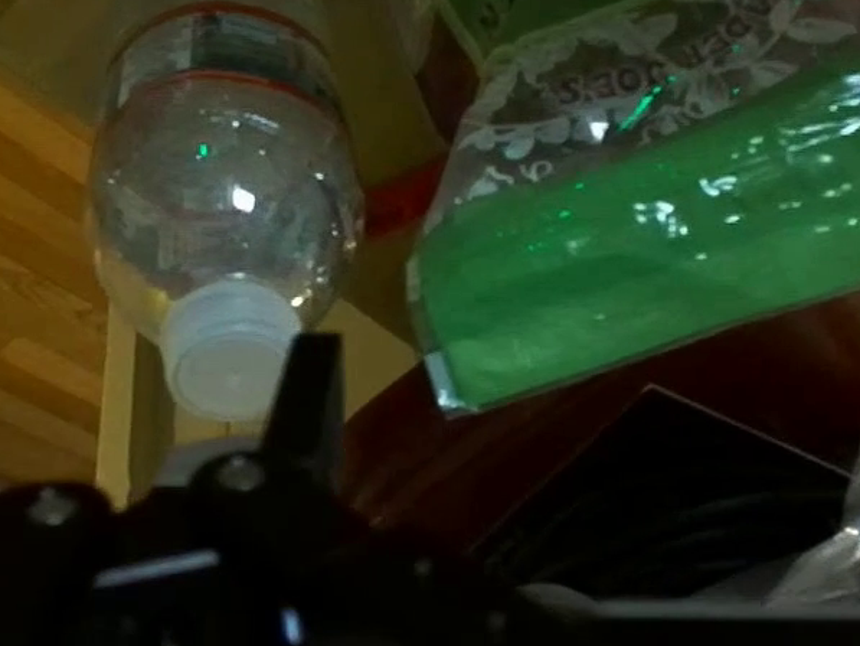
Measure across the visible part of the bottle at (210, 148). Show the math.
Actual size ≈ 5.7 cm
Opposite edges: (96, 140), (352, 160)
Apparent size = √((352 − 96)² + (160 − 140)²) = 257 px
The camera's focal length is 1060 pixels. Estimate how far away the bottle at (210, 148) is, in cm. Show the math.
Distance from the camera = focal length × actual size / apparent size = 1060 × 5.7 / 257 = 23.5 cm
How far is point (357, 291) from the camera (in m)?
0.46
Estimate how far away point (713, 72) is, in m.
0.22
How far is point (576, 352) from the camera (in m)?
0.20
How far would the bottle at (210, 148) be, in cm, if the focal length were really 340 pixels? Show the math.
Distance from the camera = focal length × actual size / apparent size = 340 × 5.7 / 257 = 7.5 cm
